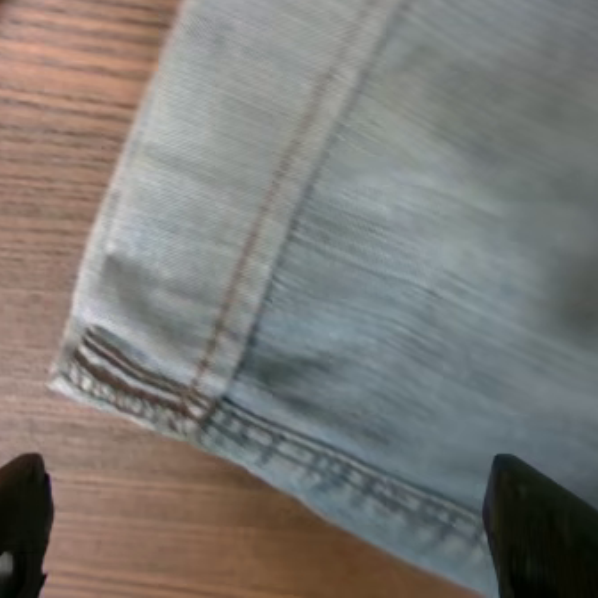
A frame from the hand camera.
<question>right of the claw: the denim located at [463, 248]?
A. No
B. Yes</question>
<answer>B</answer>
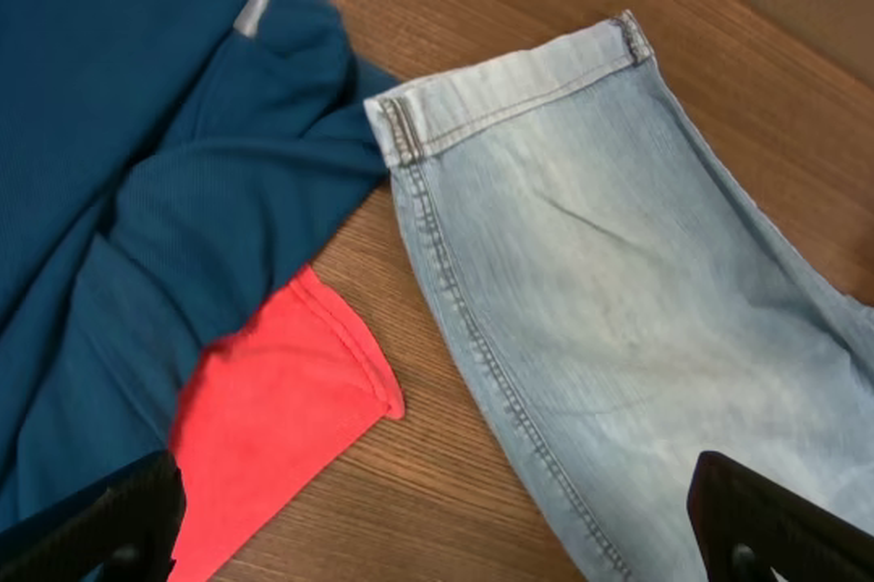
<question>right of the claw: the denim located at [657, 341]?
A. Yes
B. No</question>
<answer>A</answer>
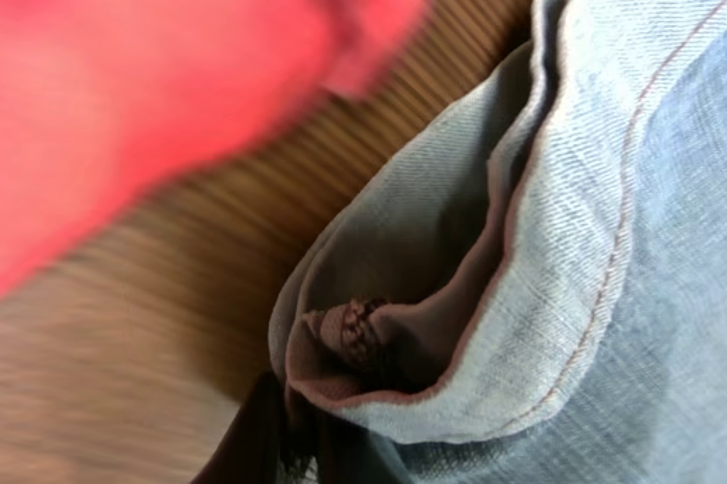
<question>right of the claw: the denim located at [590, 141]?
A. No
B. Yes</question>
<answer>B</answer>
